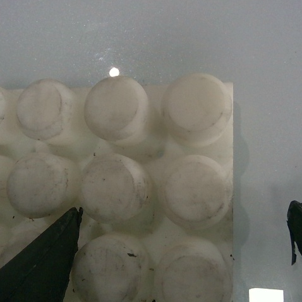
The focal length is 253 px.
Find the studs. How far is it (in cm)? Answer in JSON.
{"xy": [115, 186], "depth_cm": 9.3}
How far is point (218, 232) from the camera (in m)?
0.096
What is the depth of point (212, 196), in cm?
8.7
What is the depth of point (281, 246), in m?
0.109
